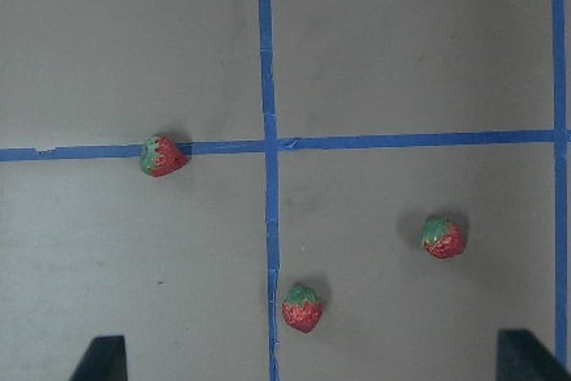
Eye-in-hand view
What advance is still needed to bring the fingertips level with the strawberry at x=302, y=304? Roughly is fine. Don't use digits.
Thirty-one centimetres.
